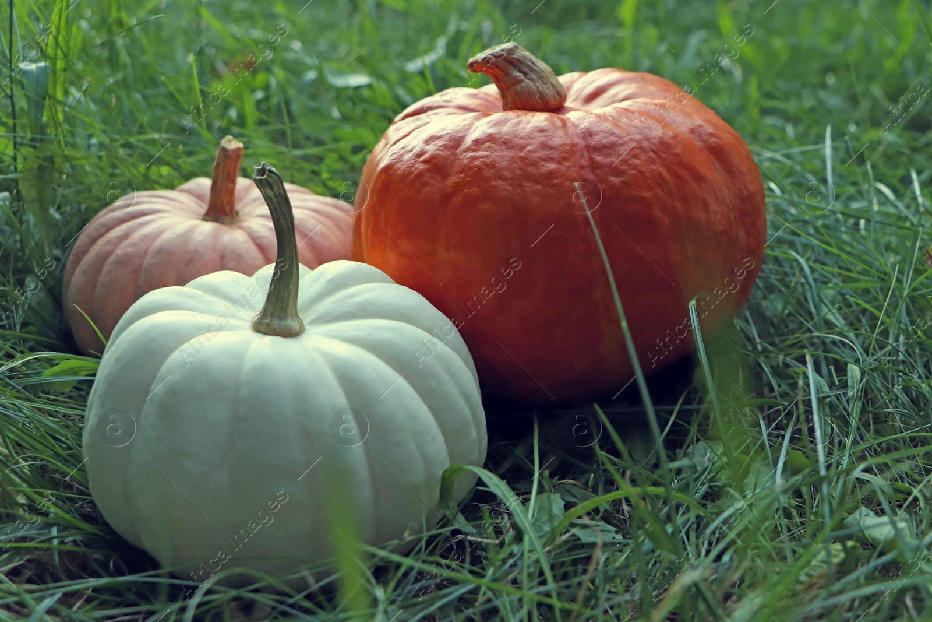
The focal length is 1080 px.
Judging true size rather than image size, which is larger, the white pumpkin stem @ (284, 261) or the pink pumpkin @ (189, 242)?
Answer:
pink pumpkin
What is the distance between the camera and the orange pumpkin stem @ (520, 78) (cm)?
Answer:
60.9
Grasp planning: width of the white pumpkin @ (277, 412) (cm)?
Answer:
17.9
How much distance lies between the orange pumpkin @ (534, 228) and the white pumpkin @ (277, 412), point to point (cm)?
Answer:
16.9
